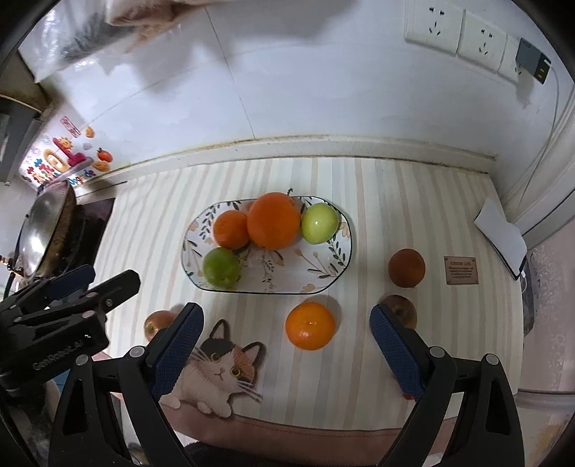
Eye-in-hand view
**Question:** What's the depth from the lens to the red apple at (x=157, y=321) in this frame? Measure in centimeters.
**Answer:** 27.6 centimeters

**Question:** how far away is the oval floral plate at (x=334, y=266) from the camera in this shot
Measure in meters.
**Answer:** 0.312 meters

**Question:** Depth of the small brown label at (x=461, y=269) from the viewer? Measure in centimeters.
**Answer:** 28.4 centimeters

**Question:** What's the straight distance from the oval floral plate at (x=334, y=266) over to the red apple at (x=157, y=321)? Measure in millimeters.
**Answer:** 274 millimeters

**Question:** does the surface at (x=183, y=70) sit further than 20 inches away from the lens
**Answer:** nope

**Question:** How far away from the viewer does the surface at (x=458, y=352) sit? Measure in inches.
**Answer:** 9.3 inches

